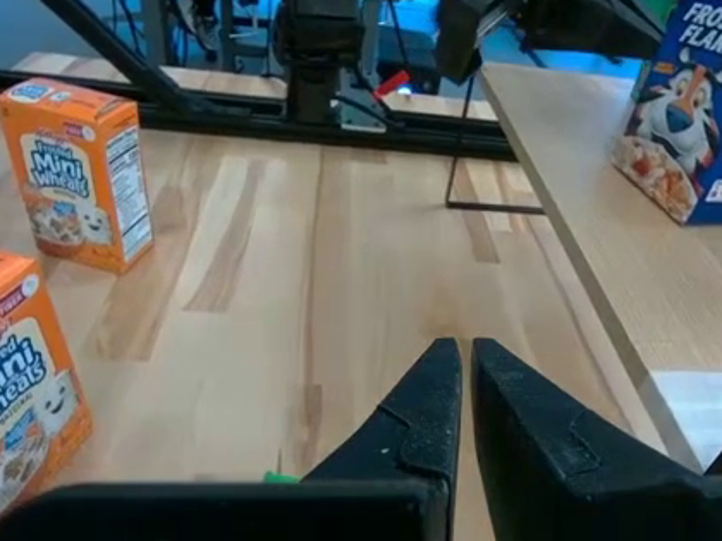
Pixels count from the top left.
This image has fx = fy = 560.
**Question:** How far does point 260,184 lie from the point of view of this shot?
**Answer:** Somewhere near 22.1 inches.

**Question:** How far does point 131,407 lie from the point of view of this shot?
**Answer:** Somewhere near 13.6 inches.

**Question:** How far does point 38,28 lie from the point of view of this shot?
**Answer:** Somewhere near 116.3 inches.

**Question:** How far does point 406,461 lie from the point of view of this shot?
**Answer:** Somewhere near 2.4 inches.

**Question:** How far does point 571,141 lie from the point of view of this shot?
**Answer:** Somewhere near 14.1 inches.

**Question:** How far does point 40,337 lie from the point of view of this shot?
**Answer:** Somewhere near 10.7 inches.

